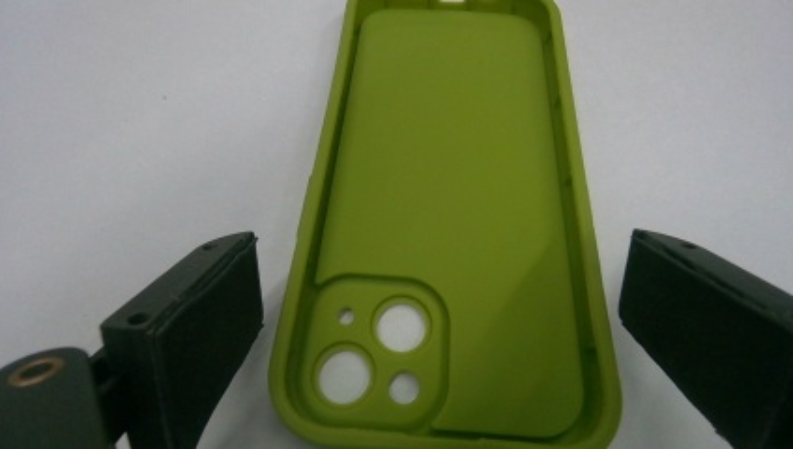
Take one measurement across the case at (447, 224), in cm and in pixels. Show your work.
Actual span ≈ 7.7 cm
Endpoints: (300, 224), (591, 224)
Apparent span = 591 - 300 = 291 px
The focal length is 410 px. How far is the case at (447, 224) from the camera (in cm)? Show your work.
Distance from the camera = focal length × actual span / apparent span = 410 × 7.7 / 291 = 10.8 cm
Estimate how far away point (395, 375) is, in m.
0.098
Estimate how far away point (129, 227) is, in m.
0.117
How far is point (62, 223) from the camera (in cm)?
11.8
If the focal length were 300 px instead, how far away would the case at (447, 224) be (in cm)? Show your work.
Distance from the camera = focal length × actual span / apparent span = 300 × 7.7 / 291 = 7.9 cm
